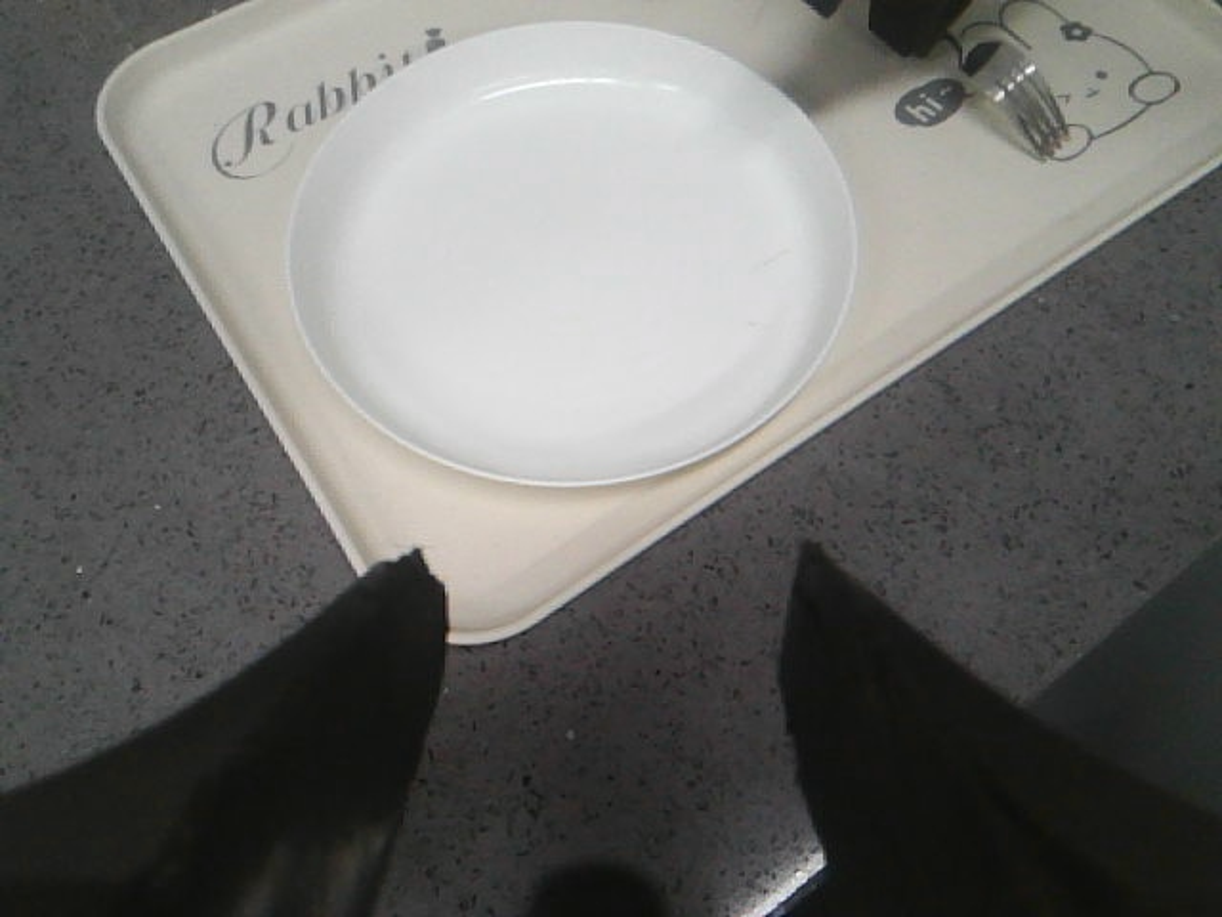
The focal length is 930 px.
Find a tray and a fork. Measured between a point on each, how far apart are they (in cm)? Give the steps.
Tray: pixel (214, 115), depth ≈ 35.3 cm
Fork: pixel (999, 67), depth ≈ 33.8 cm
Difference across the image ≈ 28.7 cm
Depth difference = 35.3 - 33.8 = 1.5 cm
Total distance = sqrt(difference across the image^2 + depth difference^2) = sqrt(28.7^2 + 1.5^2) = 28.7 cm
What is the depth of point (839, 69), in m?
0.359
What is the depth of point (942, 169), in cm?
33.6
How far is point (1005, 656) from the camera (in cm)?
26.0
